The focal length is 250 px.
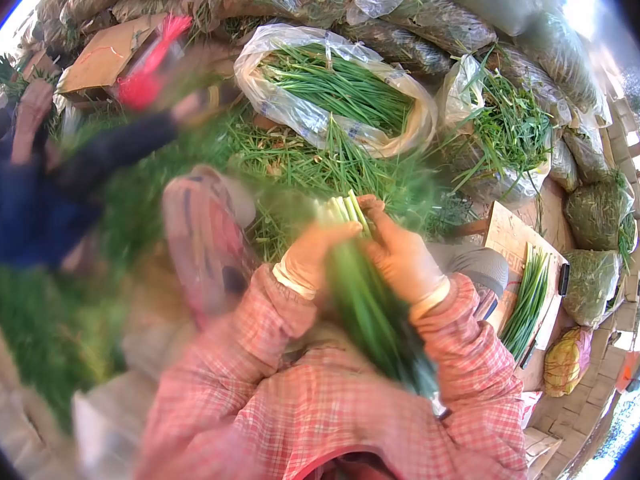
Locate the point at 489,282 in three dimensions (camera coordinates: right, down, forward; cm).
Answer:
(29.0, 7.3, 34.4)

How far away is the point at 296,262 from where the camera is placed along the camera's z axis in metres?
0.288

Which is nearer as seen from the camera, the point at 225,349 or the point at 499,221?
the point at 225,349

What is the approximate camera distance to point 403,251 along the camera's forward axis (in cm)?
25.2

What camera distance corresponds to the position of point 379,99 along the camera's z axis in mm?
658

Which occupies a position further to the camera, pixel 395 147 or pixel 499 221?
pixel 395 147

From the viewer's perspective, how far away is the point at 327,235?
28.0 centimetres

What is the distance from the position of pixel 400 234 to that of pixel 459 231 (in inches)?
23.26

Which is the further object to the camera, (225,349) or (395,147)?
(395,147)

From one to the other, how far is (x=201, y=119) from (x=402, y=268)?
2.685ft

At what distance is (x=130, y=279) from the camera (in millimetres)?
651

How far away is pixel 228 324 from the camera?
0.953 feet

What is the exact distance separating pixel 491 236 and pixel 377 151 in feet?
1.243

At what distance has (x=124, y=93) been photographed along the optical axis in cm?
50.2

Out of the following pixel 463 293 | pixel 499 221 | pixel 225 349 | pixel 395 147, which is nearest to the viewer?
pixel 463 293

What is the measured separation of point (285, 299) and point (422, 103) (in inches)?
26.31

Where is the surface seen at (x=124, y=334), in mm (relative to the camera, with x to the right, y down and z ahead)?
(-668, 325, 600)

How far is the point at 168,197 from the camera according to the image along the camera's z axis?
0.293m

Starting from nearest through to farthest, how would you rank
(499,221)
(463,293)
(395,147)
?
(463,293) → (499,221) → (395,147)

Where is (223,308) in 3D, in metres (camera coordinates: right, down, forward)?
(-0.139, 0.099, 0.327)

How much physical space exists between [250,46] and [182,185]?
535 millimetres

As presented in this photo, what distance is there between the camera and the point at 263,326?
0.900 ft

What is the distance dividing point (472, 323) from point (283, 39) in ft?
2.519
